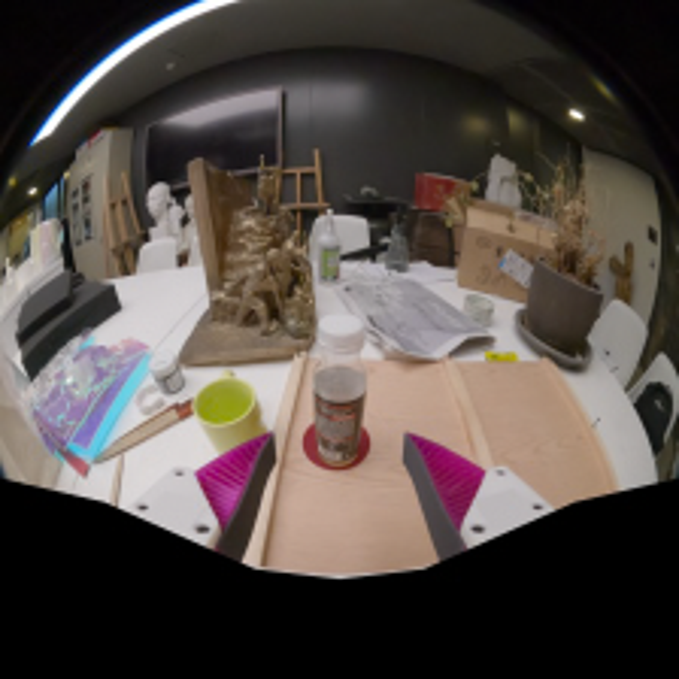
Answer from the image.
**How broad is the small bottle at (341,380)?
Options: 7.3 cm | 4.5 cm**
4.5 cm

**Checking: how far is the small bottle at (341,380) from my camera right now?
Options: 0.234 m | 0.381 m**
0.234 m

